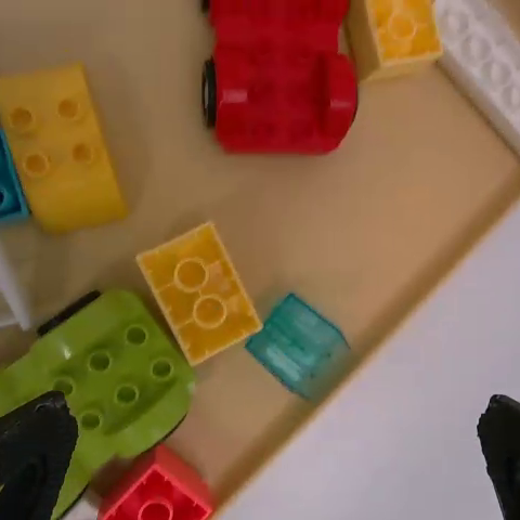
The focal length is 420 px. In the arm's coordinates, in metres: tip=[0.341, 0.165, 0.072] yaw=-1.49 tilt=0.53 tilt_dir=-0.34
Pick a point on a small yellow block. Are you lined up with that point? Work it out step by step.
Small yellow block: at (193, 281)
Going straight down, the gripper lands at: (224, 346)
Gap right in the picture ~ -0.015 m
Gap up in the picture ~ 0.030 m
Picture right, in the arm's axes = (cos(yaw), sin(yaw)) = (cos(-1.49), sin(-1.49)) = (0.081, -0.997)
Picture up, in the arm's axes = (-sin(yaw), cos(yaw)) = (0.997, 0.081)
Move = gap right * picture right + gap up * picture up = -0.015 * (0.081, -0.997) + 0.030 * (0.997, 0.081) = (0.029, 0.017) m
New position = tip + move = (0.341, 0.165) + (0.029, 0.017) = (0.370, 0.182) m
Length of the move = sqrt(0.029**2 + 0.017**2) = 0.034 m
Lined up (within 0.02 m)? 0.034 >= 0.02, so no
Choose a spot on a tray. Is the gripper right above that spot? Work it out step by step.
Tray: at (359, 228)
Going straight down, the gripper lands at: (224, 346)
Gap right in the picture ~ 0.064 m
Gap up in the picture ~ 0.055 m
Picture right, in the arm's axes = (cos(yaw), sin(yaw)) = (cos(-1.49), sin(-1.49)) = (0.081, -0.997)
Picture up, in the arm's axes = (-sin(yaw), cos(yaw)) = (0.997, 0.081)
Move = gap right * picture right + gap up * picture up = 0.064 * (0.081, -0.997) + 0.055 * (0.997, 0.081) = (0.060, -0.059) m
New position = tip + move = (0.341, 0.165) + (0.060, -0.059) = (0.401, 0.106) m
Length of the move = sqrt(0.060**2 + (-0.059)**2) = 0.084 m
Lined up (within 0.02 m)? 0.084 >= 0.02, so no
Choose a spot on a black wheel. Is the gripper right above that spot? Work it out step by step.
Black wheel: at (210, 69)
Going straight down, the gripper lands at: (224, 346)
Gap right in the picture ~ -0.009 m
Gap up in the picture ~ 0.111 m
Picture right, in the arm's axes = (cos(yaw), sin(yaw)) = (cos(-1.49), sin(-1.49)) = (0.081, -0.997)
Picture up, in the arm's axes = (-sin(yaw), cos(yaw)) = (0.997, 0.081)
Move = gap right * picture right + gap up * picture up = -0.009 * (0.081, -0.997) + 0.111 * (0.997, 0.081) = (0.110, 0.018) m
New position = tip + move = (0.341, 0.165) + (0.110, 0.018) = (0.451, 0.183) m
Length of the move = sqrt(0.110**2 + 0.018**2) = 0.111 m
Lined up (within 0.02 m)? 0.111 >= 0.02, so no
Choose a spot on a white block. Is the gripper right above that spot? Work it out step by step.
White block: at (486, 60)
Going straight down, the gripper lands at: (224, 346)
Gap right in the picture ~ 0.126 m
Gap up in the picture ~ 0.137 m
Picture right, in the arm's axes = (cos(yaw), sin(yaw)) = (cos(-1.49), sin(-1.49)) = (0.081, -0.997)
Picture up, in the arm's axes = (-sin(yaw), cos(yaw)) = (0.997, 0.081)
Move = gap right * picture right + gap up * picture up = 0.126 * (0.081, -0.997) + 0.137 * (0.997, 0.081) = (0.147, -0.115) m
New position = tip + move = (0.341, 0.165) + (0.147, -0.115) = (0.488, 0.050) m
Length of the move = sqrt(0.147**2 + (-0.115)**2) = 0.187 m
Lined up (within 0.02 m)? 0.187 >= 0.02, so no
